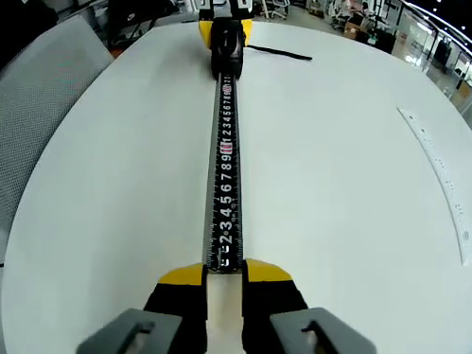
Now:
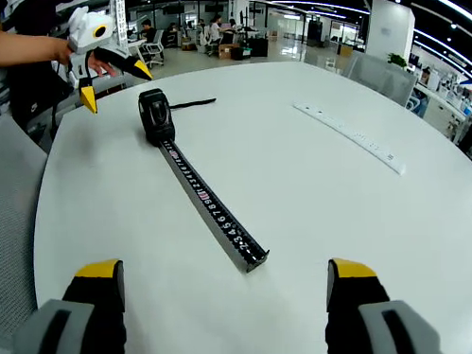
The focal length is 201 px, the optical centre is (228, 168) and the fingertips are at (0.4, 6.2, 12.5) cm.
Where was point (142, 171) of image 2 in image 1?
[187, 99]
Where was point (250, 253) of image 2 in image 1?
[227, 253]
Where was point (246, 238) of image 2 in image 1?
[236, 230]
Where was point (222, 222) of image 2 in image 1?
[223, 193]
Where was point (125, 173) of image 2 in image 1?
[167, 94]
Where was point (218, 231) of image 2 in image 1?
[210, 201]
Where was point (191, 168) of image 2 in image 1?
[235, 111]
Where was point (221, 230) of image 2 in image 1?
[214, 203]
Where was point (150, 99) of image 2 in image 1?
[222, 24]
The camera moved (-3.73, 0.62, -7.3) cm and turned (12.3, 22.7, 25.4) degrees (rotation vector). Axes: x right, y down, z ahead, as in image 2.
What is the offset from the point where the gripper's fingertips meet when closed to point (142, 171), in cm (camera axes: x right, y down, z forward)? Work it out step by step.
In image 1: (187, 99)
Lens distortion: small
Without the rotation = (187, 99) rotated by (-12.3, -22.7, -25.4) degrees = (76, 182)
Disparity in x = 76 − 142 = -66 px
Pixels from centre = 76 − 228 = -152 px
Depth = (focal length × move right − pixels from centre × move ahead) ÷ disparity = (201 × (-3.73) − (-152) × (-7.3)) ÷ (-66) = (-749.73 − 1109.6) ÷ (-66) = -1859.33 ÷ (-66) = 28.2 cm
Right of the camera ≈ -12.9 cm
Down from the camera ≈ 0.5 cm
Offset = (right, down, depth) − fingertips = (-12.9, 0.5, 28.2) − (0.4, 6.2, 12.5) = (-13.3, -5.7, 15.7) cm
Between the fingers? no
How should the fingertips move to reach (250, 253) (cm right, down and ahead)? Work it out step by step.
In image 1: (227, 253)
Lens distortion: small
Without the rotation = (227, 253) rotated by (-12.3, -22.7, -25.4) degrees = (196, 324)
Disparity in y = 324 − 253 = 71 px
Pixels from centre = 324 − 168 = 156 px
Depth = (focal length × move down − pixels from centre × move ahead) ÷ disparity = (201 × 0.62 − 156 × (-7.3)) ÷ 71 = (124.62 − (-1138.8)) ÷ 71 = 1263.42 ÷ 71 = 17.8 cm
Right of the camera ≈ 2.1 cm
Down from the camera ≈ 8.0 cm
Offset = (right, down, depth) − fingertips = (2.1, 8.0, 17.8) − (0.4, 6.2, 12.5) = (1.7, 1.8, 5.3) cm
Between the fingers? no
